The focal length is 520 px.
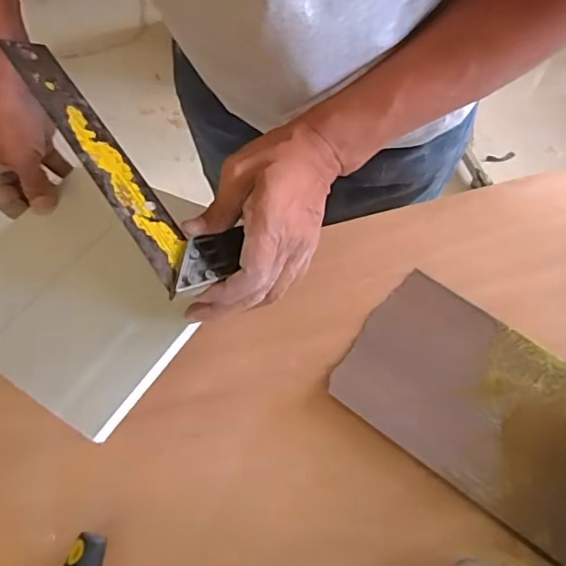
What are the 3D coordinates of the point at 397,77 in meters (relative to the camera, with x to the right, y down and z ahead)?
(0.083, -0.146, 0.354)

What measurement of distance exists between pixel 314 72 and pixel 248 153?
73mm

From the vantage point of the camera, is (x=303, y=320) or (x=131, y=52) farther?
(x=131, y=52)

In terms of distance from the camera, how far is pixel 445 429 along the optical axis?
41.7 centimetres

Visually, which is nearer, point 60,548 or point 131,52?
point 60,548

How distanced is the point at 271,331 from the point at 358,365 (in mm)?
81

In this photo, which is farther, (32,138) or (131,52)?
(131,52)

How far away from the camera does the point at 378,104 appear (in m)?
0.360

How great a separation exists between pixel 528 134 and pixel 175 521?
173.1 cm

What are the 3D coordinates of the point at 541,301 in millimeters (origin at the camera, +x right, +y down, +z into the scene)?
(247, 16, 470)

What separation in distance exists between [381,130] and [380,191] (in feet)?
0.654

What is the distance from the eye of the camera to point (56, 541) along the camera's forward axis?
1.342 ft

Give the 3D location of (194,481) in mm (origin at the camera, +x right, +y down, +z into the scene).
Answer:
(-66, 152, 419)

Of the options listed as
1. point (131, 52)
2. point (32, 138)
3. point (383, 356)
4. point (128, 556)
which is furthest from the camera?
point (131, 52)

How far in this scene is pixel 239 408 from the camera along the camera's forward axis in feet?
1.435

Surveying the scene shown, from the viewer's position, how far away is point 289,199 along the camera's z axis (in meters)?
0.361

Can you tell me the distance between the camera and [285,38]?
0.314 metres

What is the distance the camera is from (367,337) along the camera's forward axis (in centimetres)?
45.7

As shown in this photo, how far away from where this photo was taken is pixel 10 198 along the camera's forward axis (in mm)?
533

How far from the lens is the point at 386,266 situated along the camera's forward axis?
48.6 centimetres

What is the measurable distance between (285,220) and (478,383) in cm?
22.4

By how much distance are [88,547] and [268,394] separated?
0.534ft

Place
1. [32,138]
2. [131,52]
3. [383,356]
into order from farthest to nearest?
[131,52] > [32,138] > [383,356]
